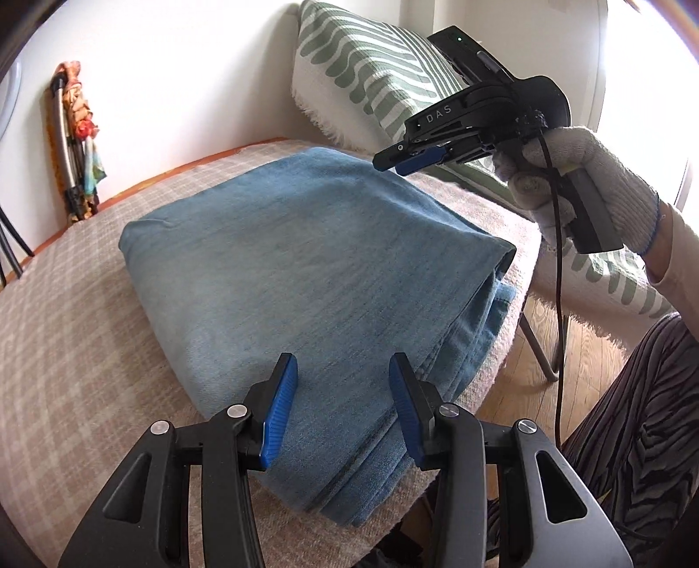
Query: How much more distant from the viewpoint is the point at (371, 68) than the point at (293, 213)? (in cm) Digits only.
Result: 21.8
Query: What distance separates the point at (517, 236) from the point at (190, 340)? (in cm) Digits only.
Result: 37.9
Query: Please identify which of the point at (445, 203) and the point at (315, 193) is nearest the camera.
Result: point at (315, 193)
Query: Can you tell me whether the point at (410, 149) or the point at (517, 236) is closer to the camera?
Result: point at (410, 149)
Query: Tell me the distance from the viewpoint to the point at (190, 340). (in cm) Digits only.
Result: 12.8
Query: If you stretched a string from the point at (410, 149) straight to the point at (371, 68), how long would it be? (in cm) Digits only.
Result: 41.8
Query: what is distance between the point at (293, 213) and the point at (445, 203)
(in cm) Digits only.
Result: 24.2
